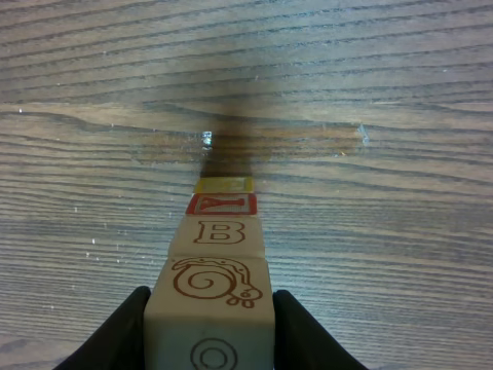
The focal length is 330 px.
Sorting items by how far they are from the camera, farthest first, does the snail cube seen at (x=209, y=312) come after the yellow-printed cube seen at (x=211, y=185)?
yes
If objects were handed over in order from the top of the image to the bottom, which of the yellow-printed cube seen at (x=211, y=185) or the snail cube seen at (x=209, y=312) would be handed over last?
the snail cube
